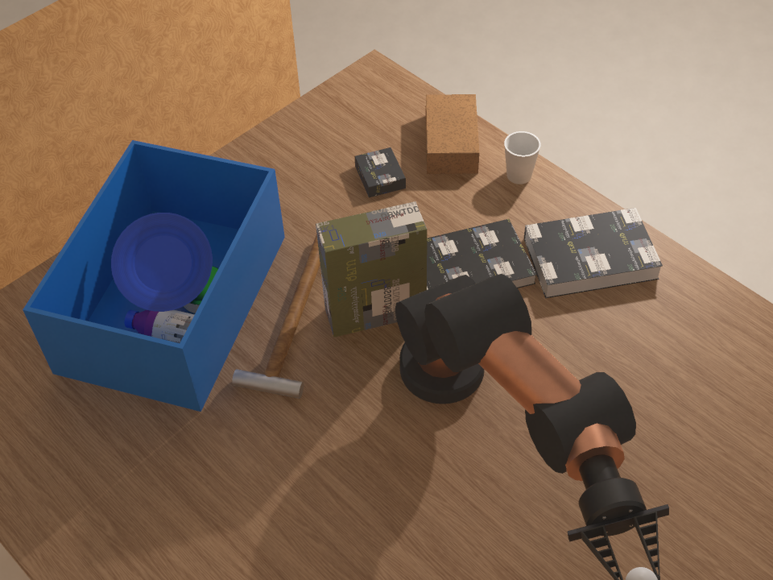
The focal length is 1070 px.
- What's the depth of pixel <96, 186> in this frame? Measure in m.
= 2.28
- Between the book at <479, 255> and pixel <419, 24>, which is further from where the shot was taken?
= pixel <419, 24>
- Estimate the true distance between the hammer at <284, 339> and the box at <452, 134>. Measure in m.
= 0.53
